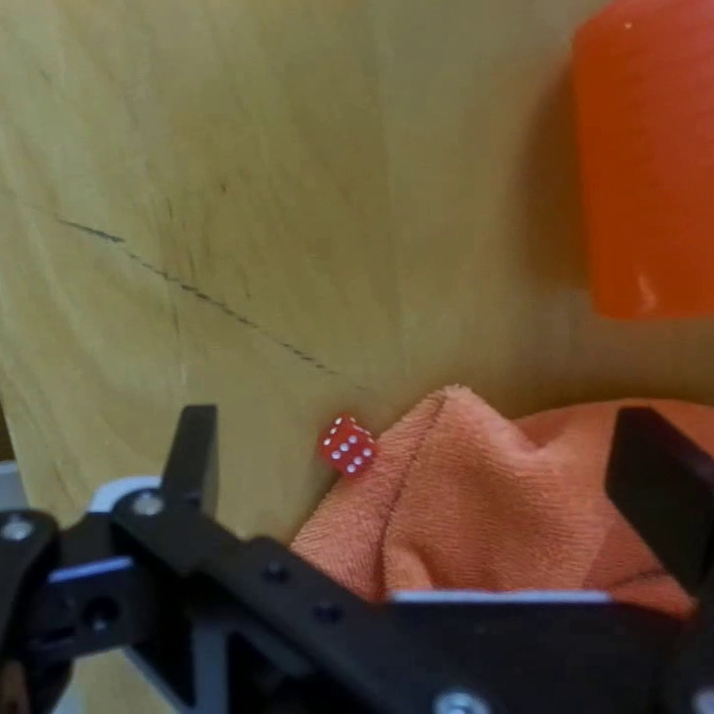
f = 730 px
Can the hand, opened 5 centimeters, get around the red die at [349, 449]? Yep.
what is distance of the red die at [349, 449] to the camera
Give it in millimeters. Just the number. 253
